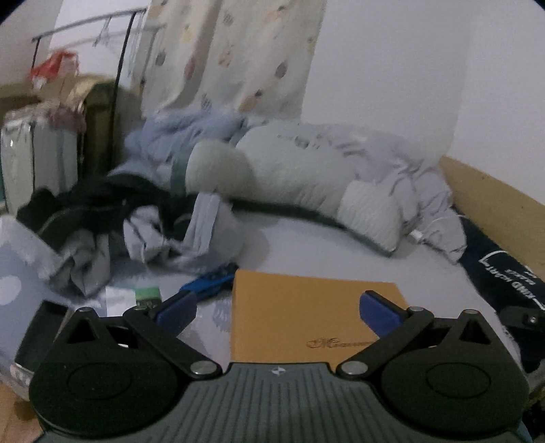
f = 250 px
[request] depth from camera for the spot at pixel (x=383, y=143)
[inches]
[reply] Relative to the camera, the spot at pixel (x=383, y=143) sits at a depth of 44.7 in.
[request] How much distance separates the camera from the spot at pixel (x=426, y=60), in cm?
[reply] The spot at pixel (x=426, y=60) appears at a camera distance of 110.9 cm.
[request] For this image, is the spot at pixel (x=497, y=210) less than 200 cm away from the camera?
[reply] Yes
